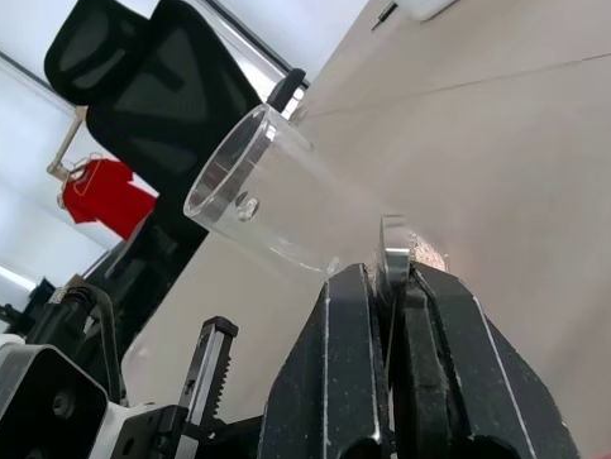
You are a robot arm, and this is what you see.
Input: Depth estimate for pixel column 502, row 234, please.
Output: 229 mm
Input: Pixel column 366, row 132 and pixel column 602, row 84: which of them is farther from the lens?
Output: pixel column 366, row 132
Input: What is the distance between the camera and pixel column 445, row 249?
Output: 254 mm
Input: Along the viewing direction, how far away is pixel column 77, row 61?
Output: 1058 mm
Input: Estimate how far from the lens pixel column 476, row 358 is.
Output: 63 mm
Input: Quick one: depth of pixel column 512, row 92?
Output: 295 mm
